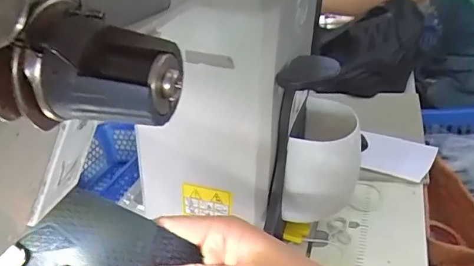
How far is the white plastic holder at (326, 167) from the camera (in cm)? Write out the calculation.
Opposite edges: (326, 99), (315, 221)
True size ≈ 12.5 cm
Size in the image = √((326 − 315)² + (221 − 99)²) = 122 px
Focal length ≈ 440 px
Depth = focal length × true size / size in the image = 440 × 12.5 / 122 = 45.1 cm
